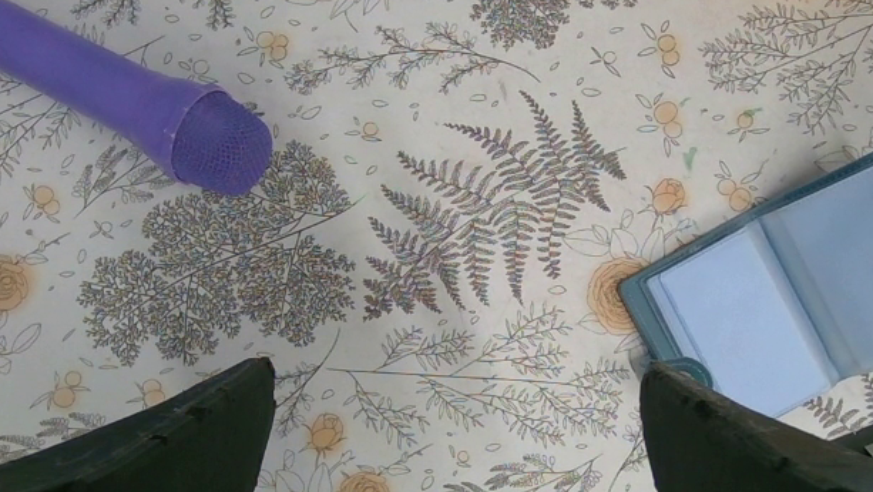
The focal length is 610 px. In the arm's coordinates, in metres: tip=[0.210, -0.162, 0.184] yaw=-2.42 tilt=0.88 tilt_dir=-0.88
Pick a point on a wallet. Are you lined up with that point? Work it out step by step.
Wallet: pixel (829, 288)
Spot straight below the gripper: (446, 334)
Offset right in the picture ~ 0.191 m
Offset up in the picture ~ 0.024 m
Picture right, in the arm's axes = (cos(yaw), sin(yaw)) = (cos(-2.42), sin(-2.42)) = (-0.751, -0.661)
Picture up, in the arm's axes = (-sin(yaw), cos(yaw)) = (0.661, -0.751)
Move = offset right * picture right + offset up * picture up = 0.191 * (-0.751, -0.661) + 0.024 * (0.661, -0.751) = (-0.128, -0.144) m
Goal = tip + move = (0.210, -0.162) + (-0.128, -0.144) = (0.082, -0.306) m
Length of the move = sqrt((-0.128)**2 + (-0.144)**2) = 0.193 m
Lined up (within 0.02 m)? 0.193 >= 0.02, so no
